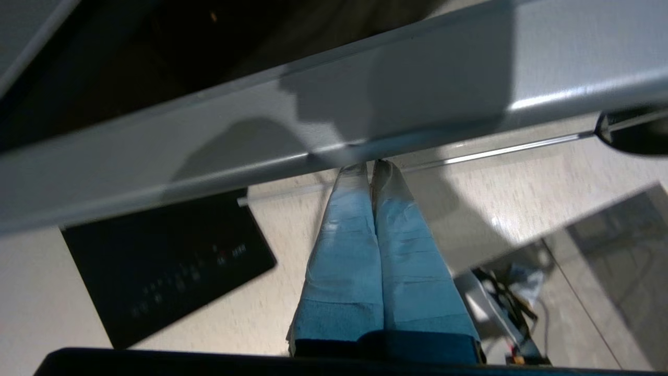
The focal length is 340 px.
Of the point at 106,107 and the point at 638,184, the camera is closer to the point at 638,184.
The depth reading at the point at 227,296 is 442 mm.
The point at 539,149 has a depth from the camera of 331 mm.
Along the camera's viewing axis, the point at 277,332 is 426 mm out.
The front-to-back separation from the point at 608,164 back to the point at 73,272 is 203 mm.
